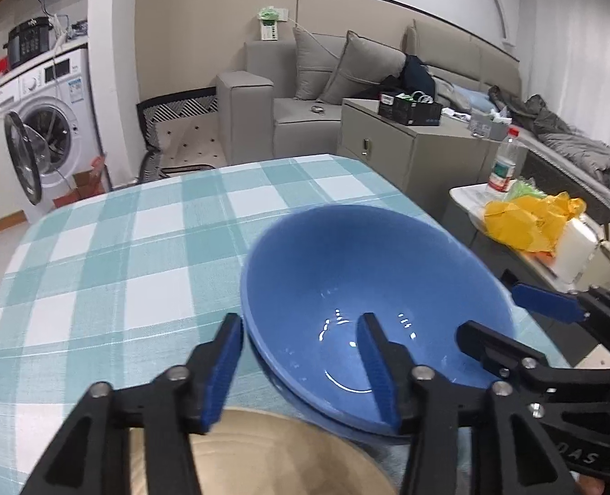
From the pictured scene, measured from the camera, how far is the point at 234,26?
1284mm

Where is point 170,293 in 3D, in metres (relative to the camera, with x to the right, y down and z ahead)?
(-0.141, 0.049, 0.266)

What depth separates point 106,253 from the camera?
0.991 ft

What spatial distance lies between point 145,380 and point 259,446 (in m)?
0.12

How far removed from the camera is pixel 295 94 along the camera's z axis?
1573 mm

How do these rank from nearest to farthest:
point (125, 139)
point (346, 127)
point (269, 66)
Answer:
point (346, 127) → point (125, 139) → point (269, 66)

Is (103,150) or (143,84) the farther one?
(143,84)

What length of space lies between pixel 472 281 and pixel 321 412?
0.15 m

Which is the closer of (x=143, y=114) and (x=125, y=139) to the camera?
(x=125, y=139)

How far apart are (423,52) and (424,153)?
166.9 centimetres

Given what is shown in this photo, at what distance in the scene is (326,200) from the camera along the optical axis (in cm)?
42.0

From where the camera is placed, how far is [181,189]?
0.43 meters

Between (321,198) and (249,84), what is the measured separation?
81.7cm

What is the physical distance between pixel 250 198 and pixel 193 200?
91 mm

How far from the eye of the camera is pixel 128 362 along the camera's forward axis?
0.20 m

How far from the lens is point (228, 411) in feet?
0.47

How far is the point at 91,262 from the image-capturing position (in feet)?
0.94

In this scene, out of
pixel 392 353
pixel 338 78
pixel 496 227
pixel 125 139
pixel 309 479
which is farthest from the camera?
pixel 338 78

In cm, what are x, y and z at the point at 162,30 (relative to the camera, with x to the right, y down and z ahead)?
(-86.3, -132.9, 113.5)

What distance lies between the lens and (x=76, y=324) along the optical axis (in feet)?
0.71

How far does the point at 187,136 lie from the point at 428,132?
1.57 metres

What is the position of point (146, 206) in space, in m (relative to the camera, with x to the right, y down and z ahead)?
(-0.252, -0.065, 0.388)

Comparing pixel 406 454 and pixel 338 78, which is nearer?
pixel 406 454
